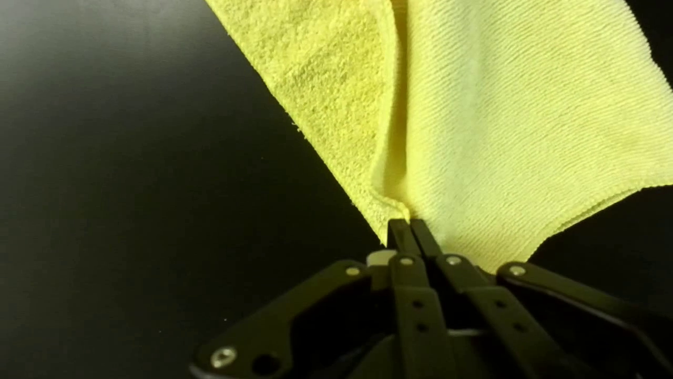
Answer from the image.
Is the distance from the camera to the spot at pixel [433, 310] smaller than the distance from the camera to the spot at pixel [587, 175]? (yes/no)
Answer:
Yes.
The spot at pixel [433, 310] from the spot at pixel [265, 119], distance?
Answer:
Approx. 0.133 metres.
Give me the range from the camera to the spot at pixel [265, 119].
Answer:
Approx. 0.194 metres.
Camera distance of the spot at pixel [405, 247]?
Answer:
Approx. 0.140 metres.
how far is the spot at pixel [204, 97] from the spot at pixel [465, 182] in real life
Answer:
Approx. 0.135 metres.
